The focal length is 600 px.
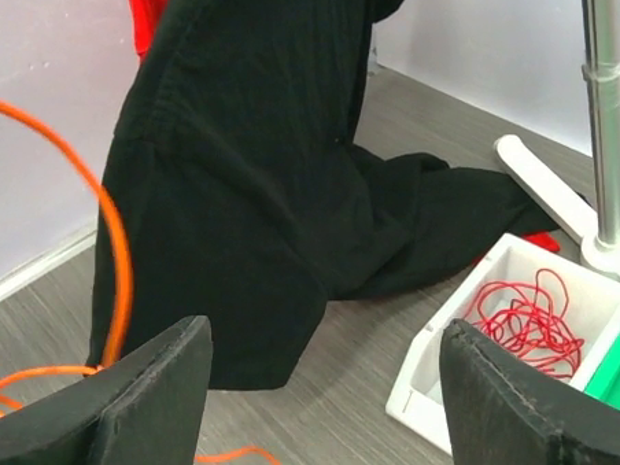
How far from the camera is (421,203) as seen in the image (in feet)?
2.002

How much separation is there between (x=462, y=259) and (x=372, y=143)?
0.246 metres

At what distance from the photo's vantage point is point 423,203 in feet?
2.004

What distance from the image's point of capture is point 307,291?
0.420 m

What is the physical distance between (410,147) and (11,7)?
45.9cm

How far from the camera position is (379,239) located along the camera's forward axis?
523 millimetres

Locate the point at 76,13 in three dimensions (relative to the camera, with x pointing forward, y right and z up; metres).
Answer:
(0.653, -0.250, 0.235)

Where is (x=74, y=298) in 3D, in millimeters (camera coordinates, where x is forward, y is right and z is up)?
(639, -250, -71)

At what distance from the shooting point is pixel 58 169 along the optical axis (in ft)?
2.377

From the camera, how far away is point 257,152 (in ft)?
1.308

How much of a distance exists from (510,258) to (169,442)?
44.6 cm

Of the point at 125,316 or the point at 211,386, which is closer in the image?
the point at 125,316

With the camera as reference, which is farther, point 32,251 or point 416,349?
point 32,251

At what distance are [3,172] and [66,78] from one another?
0.417ft

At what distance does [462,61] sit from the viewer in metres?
0.779

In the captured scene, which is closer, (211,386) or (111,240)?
(111,240)

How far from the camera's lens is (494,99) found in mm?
769
